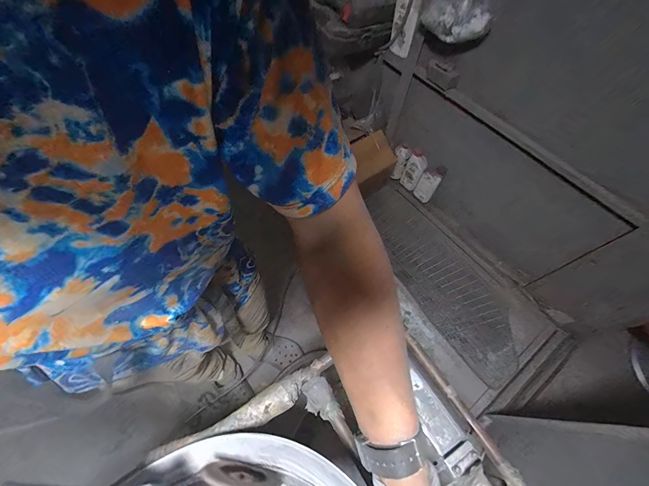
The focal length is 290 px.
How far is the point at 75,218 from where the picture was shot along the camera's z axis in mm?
162

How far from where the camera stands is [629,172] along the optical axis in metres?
0.788

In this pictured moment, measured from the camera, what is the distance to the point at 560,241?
1.169 m

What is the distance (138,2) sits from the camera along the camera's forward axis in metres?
0.116

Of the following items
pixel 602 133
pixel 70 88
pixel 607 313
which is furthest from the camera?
pixel 607 313

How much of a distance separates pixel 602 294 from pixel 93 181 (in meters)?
1.565

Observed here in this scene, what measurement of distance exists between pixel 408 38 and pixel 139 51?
1.285m

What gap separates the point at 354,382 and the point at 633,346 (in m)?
1.496

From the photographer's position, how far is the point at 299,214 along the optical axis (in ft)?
0.736

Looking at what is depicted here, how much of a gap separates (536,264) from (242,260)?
133.9 centimetres

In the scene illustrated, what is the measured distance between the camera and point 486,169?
1.245m

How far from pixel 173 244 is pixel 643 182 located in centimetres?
113.0

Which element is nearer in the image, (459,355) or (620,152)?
(620,152)

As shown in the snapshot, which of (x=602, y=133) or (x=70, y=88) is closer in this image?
(x=70, y=88)

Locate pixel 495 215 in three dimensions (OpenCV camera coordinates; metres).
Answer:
(0.787, -0.127, 1.341)

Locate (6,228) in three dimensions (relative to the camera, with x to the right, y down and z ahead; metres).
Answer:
(-0.159, -0.007, 0.146)

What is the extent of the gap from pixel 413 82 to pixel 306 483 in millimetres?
1376

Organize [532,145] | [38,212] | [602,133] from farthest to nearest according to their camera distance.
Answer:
[532,145], [602,133], [38,212]

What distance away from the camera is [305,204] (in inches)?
8.50

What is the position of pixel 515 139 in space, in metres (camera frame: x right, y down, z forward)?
(0.674, -0.368, 1.031)

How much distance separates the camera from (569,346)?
123.9 centimetres

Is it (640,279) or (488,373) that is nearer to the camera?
(640,279)

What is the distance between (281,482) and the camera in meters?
0.363
